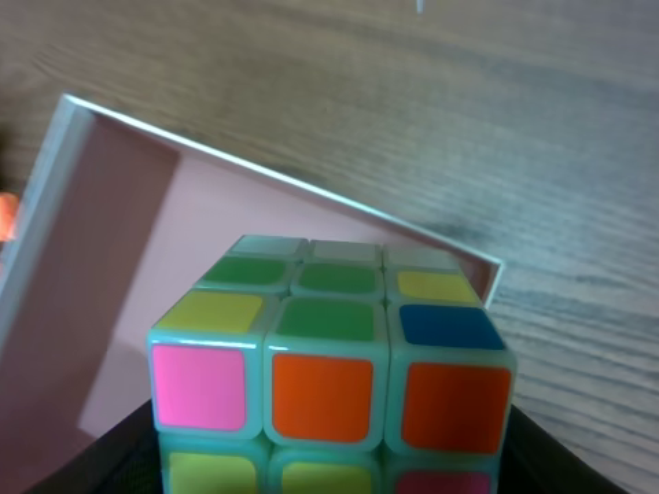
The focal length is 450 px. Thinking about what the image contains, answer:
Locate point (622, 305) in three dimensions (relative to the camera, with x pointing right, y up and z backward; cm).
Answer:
(14.3, -2.8, -21.7)

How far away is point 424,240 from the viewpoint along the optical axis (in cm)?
24.0

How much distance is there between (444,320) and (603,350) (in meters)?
0.188

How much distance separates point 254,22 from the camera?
274 mm

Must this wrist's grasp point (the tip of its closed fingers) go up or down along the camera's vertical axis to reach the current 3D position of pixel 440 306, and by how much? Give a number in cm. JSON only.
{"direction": "up", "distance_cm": 2.4}

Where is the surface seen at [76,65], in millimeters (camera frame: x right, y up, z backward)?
(-175, 126, -303)

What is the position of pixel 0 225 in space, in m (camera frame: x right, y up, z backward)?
(-0.210, 0.014, -0.279)

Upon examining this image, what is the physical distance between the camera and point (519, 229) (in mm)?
231

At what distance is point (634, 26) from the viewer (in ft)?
0.735

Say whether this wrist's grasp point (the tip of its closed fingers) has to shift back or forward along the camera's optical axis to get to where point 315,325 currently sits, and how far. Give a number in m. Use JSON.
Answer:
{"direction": "back", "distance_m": 0.024}

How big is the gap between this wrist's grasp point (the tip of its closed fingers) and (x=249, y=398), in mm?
31

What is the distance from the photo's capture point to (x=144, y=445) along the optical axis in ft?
0.223

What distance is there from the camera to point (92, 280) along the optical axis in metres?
0.242

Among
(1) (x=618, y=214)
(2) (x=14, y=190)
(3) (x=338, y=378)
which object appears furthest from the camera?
(2) (x=14, y=190)

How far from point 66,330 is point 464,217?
221 millimetres

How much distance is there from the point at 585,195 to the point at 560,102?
0.050 metres

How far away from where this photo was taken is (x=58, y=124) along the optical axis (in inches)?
11.96

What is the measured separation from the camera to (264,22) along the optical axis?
27.2 centimetres

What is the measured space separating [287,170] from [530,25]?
0.501 feet

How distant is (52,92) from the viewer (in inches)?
12.05

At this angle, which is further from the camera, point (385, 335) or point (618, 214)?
point (618, 214)

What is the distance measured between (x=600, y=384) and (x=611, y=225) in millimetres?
78

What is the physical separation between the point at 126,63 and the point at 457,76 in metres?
0.214

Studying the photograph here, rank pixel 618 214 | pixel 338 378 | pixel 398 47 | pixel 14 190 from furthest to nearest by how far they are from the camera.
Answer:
pixel 14 190
pixel 398 47
pixel 618 214
pixel 338 378

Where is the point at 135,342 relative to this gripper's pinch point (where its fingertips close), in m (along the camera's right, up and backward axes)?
(-0.120, -0.025, -0.182)

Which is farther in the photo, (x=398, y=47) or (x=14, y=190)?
(x=14, y=190)

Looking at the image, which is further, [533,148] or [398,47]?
[398,47]
